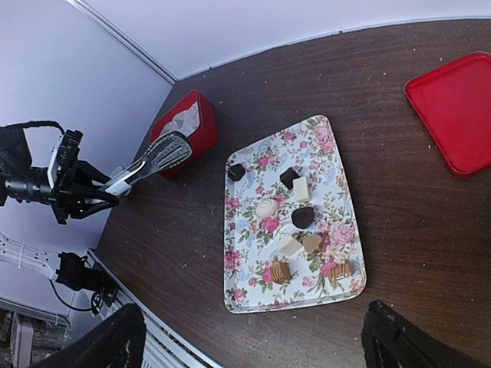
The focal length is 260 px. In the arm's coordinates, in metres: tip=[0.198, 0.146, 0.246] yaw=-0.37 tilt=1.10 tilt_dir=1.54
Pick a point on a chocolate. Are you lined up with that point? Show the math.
Chocolate: at (302, 216)
Where the gripper would land if lowered straight down: (365, 319)
Offset right in the picture ≈ -0.061 m
Offset up in the picture ≈ 0.149 m
Picture right, in the arm's axes = (cos(yaw), sin(yaw)) = (cos(-0.37), sin(-0.37)) = (0.932, -0.362)
Picture up, in the arm's axes = (-sin(yaw), cos(yaw)) = (0.362, 0.932)
Move = offset right * picture right + offset up * picture up = -0.061 * (0.932, -0.362) + 0.149 * (0.362, 0.932) = (-0.003, 0.161) m
New position = tip + move = (0.198, 0.146) + (-0.003, 0.161) = (0.195, 0.307) m
Length of the move = sqrt((-0.003)^2 + 0.161^2) = 0.161 m
Lined up (within 0.02 m)? 0.161 >= 0.02, so no
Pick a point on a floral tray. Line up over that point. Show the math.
Floral tray: at (304, 147)
Where the gripper would land if lowered straight down: (365, 319)
Offset right in the picture ≈ -0.047 m
Offset up in the picture ≈ 0.279 m
Picture right, in the arm's axes = (cos(yaw), sin(yaw)) = (cos(-0.37), sin(-0.37)) = (0.932, -0.362)
Picture up, in the arm's axes = (-sin(yaw), cos(yaw)) = (0.362, 0.932)
Move = offset right * picture right + offset up * picture up = -0.047 * (0.932, -0.362) + 0.279 * (0.362, 0.932) = (0.057, 0.277) m
New position = tip + move = (0.198, 0.146) + (0.057, 0.277) = (0.255, 0.423) m
Length of the move = sqrt(0.057^2 + 0.277^2) = 0.283 m
Already lined up (within 0.02 m)? 0.283 >= 0.02, so no
